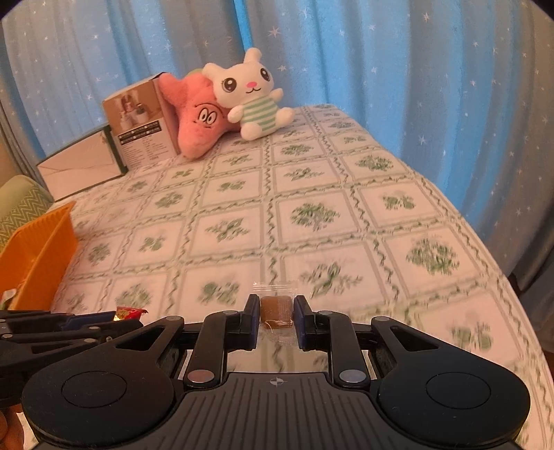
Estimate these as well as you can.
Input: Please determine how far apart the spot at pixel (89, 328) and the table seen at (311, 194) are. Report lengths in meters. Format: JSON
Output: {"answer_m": 0.275}
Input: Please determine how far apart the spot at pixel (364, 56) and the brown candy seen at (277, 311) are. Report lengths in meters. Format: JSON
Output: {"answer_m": 0.713}
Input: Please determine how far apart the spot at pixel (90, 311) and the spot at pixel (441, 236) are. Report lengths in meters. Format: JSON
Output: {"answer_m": 0.398}
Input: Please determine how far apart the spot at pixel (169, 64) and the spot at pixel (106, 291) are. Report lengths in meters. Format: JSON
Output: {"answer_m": 0.721}
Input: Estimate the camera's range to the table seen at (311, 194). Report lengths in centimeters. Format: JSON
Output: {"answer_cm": 31.6}
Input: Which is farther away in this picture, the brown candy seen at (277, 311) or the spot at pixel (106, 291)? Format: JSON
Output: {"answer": "spot at pixel (106, 291)"}
